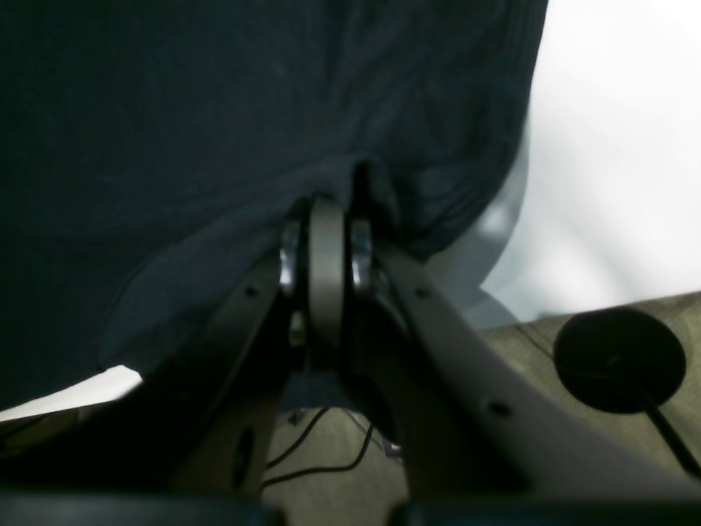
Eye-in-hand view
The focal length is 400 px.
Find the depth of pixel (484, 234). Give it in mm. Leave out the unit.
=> 170
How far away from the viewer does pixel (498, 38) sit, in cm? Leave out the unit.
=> 14.4
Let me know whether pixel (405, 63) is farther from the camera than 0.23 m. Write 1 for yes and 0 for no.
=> 0
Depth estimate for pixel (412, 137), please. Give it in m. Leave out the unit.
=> 0.147
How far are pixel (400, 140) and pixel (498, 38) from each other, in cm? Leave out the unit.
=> 4.9
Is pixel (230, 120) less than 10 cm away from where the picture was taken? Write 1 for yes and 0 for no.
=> 0
